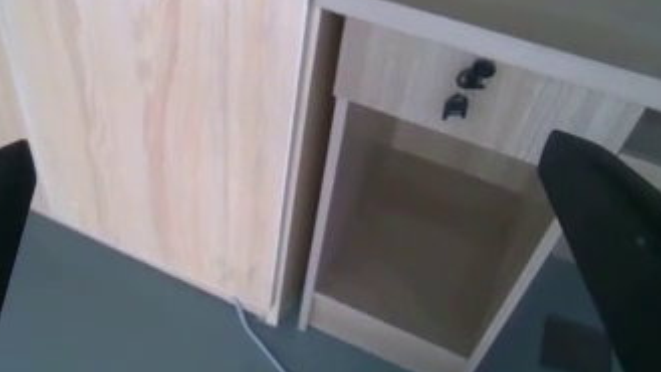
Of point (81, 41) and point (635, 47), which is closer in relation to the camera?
point (635, 47)

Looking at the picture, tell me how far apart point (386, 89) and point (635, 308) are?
579 millimetres

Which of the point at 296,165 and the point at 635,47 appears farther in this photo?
the point at 296,165

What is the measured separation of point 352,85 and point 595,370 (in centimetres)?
67.7

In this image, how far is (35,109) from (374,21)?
1.695ft

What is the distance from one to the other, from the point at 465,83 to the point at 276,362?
1.885 ft

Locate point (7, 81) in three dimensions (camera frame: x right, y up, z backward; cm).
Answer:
(-44.2, 14.3, -85.3)

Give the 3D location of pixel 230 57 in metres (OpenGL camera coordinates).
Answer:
(-0.108, 0.137, -0.700)

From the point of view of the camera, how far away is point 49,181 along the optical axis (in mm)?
979

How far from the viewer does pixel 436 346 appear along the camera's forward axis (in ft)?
3.190

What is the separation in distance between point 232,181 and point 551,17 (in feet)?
1.331

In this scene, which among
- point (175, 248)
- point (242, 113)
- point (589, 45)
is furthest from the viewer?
point (175, 248)

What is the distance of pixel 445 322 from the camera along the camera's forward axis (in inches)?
39.13

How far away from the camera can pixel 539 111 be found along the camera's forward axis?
0.643m

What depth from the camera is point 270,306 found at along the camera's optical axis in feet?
3.260

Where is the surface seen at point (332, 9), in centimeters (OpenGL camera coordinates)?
(0.0, 16.3, -62.1)

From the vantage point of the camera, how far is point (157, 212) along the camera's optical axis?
3.054 feet

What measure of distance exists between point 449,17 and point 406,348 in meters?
0.562

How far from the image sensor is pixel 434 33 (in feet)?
1.988

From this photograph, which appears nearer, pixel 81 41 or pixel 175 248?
pixel 81 41

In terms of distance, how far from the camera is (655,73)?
583mm

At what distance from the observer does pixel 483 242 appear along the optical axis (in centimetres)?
108.9

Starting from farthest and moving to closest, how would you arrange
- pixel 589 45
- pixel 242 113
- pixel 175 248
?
pixel 175 248
pixel 242 113
pixel 589 45
